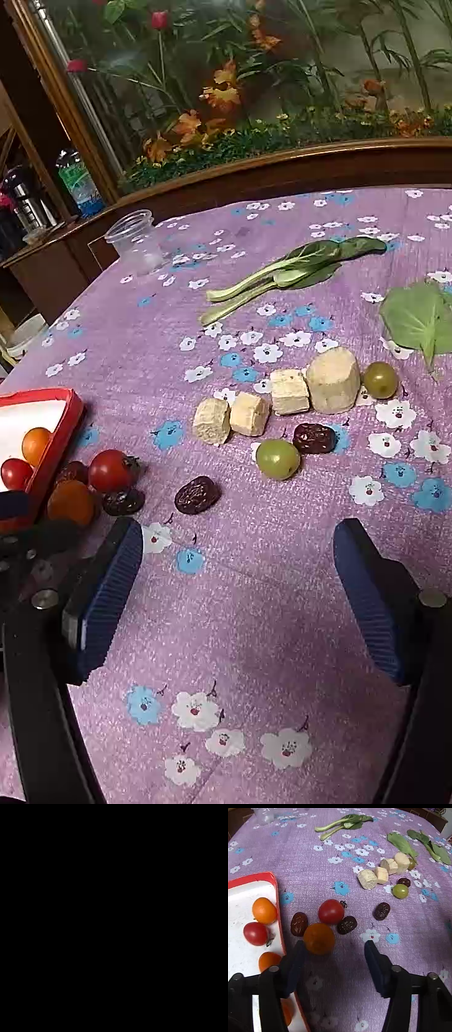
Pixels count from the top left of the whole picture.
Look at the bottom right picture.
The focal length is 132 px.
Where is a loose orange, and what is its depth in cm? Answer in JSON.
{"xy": [319, 938], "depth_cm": 13.6}
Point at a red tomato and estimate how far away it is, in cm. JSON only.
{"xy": [331, 911], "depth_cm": 15.6}
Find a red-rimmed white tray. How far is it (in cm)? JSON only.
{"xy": [234, 884], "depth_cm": 16.6}
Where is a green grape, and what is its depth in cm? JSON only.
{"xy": [400, 891], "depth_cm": 18.9}
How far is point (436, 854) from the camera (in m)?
0.295
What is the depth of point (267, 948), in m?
0.147
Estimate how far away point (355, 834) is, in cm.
28.4
